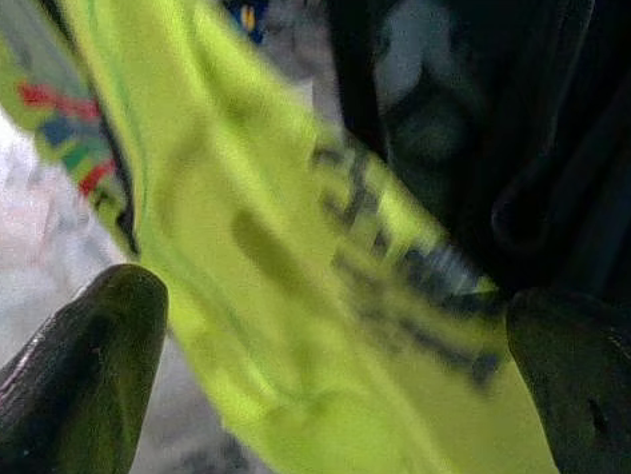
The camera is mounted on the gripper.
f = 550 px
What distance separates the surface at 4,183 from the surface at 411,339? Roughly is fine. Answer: 1107 millimetres.
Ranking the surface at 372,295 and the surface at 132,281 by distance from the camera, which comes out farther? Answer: The surface at 372,295.
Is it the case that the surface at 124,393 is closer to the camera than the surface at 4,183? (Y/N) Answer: Y.
